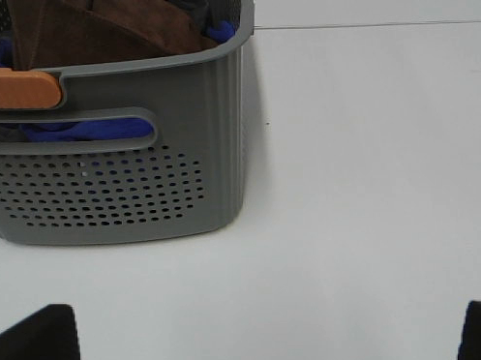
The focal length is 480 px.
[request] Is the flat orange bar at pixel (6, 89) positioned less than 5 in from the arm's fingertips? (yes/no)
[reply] no
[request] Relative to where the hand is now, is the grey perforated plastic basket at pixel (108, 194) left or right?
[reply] left
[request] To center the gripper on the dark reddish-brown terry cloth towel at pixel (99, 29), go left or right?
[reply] left
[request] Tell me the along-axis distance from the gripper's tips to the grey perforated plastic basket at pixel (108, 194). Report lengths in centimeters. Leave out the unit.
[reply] 26
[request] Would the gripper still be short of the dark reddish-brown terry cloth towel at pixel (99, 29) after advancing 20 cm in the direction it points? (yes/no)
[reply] yes
